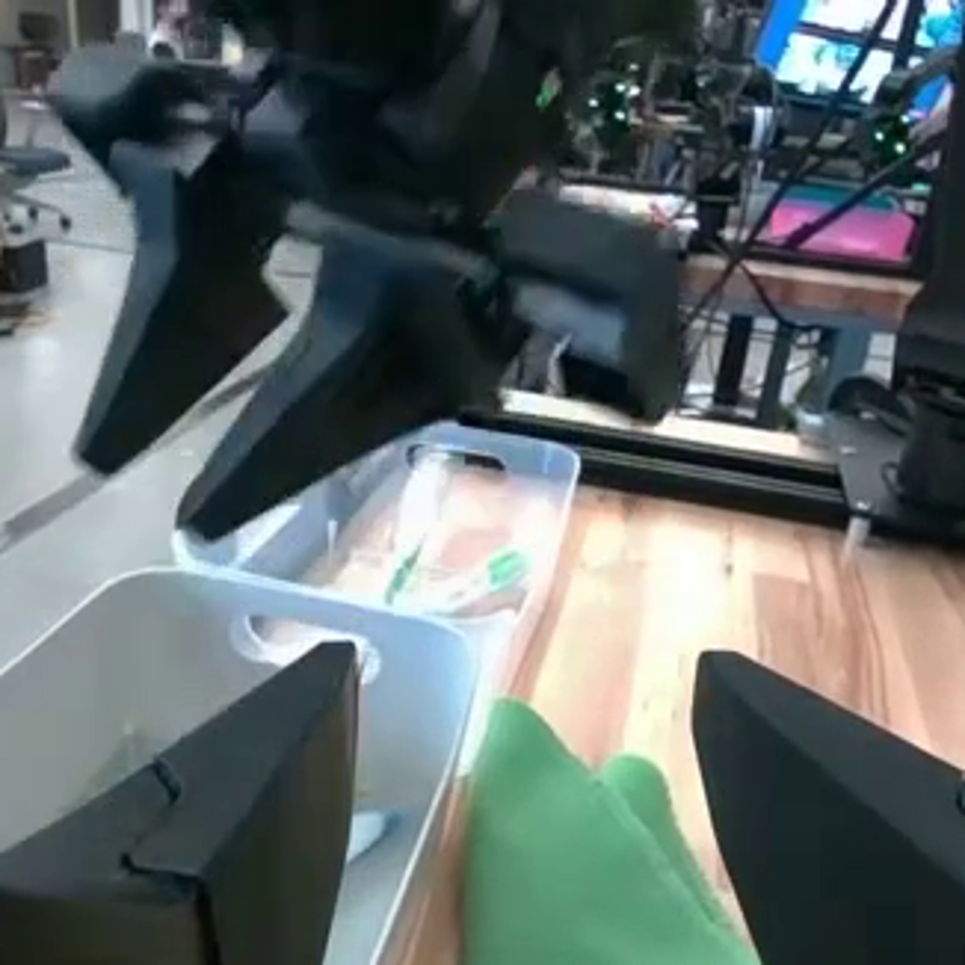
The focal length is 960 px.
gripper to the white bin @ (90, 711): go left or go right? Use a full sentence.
Compared with the jaws, the white bin @ (90, 711) is off to the left.
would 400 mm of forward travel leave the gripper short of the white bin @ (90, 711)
no
